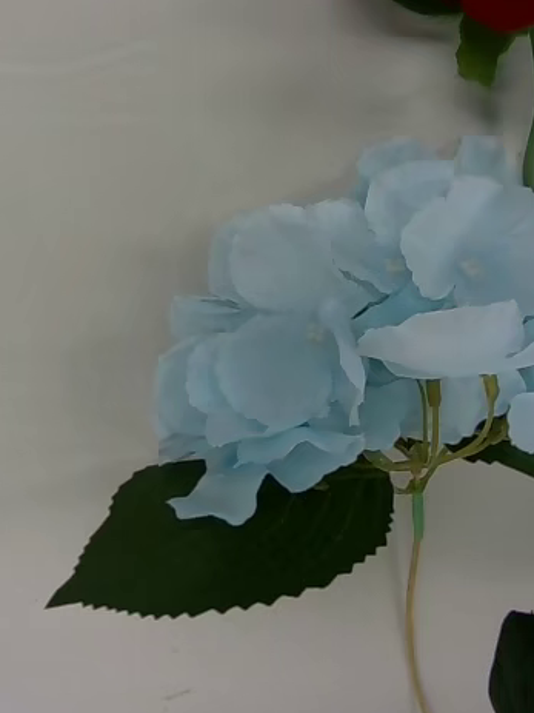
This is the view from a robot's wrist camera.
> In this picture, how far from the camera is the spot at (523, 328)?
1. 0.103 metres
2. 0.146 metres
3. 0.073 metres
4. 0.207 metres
2
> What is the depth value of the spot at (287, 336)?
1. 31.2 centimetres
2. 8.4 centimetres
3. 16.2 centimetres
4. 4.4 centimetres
3
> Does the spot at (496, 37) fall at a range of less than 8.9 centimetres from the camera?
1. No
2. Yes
1
